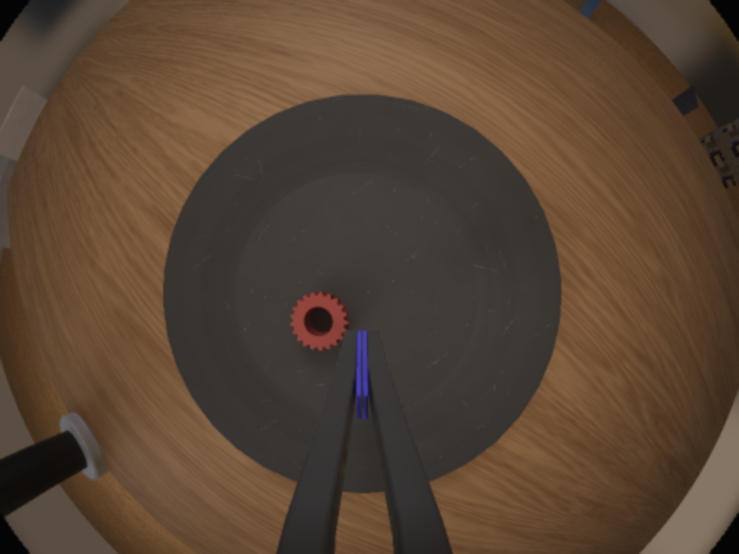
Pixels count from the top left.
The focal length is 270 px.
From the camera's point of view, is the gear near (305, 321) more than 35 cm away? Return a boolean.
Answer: False
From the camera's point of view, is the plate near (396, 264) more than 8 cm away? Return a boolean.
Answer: True
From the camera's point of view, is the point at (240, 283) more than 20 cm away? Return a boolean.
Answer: False
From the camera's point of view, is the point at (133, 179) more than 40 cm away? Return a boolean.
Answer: False
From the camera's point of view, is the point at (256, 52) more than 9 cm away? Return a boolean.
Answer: True
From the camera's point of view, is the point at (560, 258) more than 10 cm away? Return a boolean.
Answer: True
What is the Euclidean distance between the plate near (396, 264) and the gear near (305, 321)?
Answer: Somewhere around 6.0 cm.
